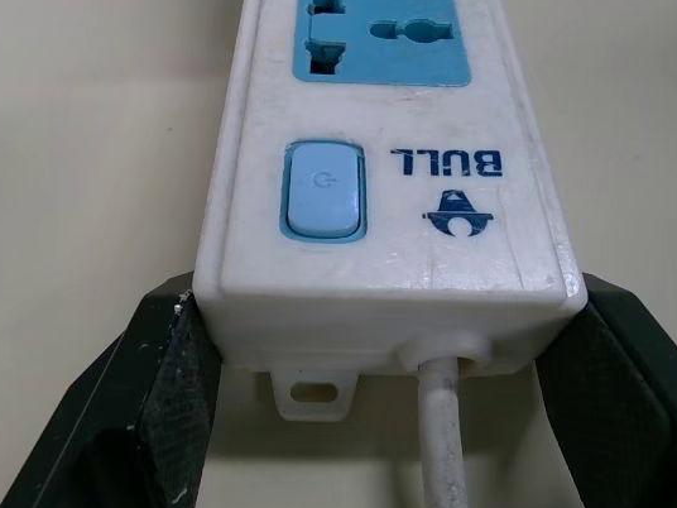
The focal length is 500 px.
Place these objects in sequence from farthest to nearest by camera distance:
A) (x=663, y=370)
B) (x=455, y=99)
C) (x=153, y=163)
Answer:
(x=153, y=163), (x=455, y=99), (x=663, y=370)

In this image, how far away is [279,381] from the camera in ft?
0.290

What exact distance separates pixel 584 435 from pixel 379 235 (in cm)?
4.3

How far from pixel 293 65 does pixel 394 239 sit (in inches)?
1.63

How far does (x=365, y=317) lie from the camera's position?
74 mm

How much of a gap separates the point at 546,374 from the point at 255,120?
2.59 inches

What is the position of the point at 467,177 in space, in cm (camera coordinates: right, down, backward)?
(2.1, -1.2, -8.0)

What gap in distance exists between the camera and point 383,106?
87 millimetres

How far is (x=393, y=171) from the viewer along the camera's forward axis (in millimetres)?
80

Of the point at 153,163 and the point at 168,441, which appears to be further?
the point at 153,163

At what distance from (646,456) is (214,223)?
0.066 m

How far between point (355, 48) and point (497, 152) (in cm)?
3.4

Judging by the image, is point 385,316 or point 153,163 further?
point 153,163

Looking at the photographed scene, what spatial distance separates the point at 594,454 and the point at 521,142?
0.163 ft

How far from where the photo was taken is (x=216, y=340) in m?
0.080

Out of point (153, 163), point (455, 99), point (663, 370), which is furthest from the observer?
point (153, 163)

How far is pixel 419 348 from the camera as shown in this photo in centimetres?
7.9

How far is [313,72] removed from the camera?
96mm

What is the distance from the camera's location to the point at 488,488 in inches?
3.58

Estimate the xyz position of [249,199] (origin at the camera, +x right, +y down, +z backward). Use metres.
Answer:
(-0.014, -0.009, -0.077)

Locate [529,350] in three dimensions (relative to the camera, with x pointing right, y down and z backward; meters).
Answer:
(0.032, 0.016, -0.083)

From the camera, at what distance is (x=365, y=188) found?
78 millimetres

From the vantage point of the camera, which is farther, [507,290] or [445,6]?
[445,6]
